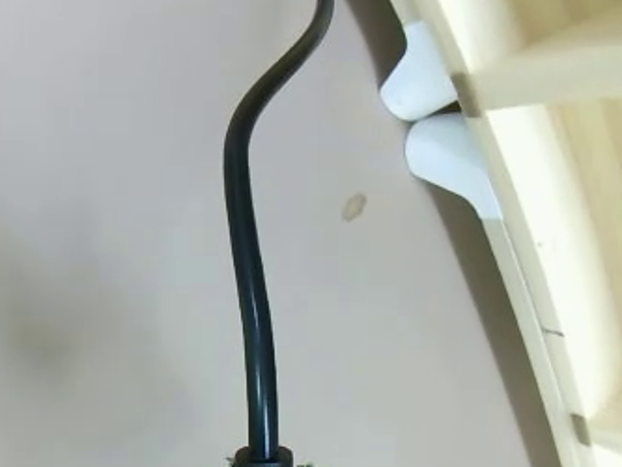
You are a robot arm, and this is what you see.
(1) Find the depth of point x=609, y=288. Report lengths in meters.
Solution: It's roughly 0.33 m from the lens.
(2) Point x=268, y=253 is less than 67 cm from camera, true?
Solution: yes
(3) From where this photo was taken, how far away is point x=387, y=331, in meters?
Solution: Close to 0.35 m.
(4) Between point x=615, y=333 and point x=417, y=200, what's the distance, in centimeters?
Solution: Somewhere around 13 cm.
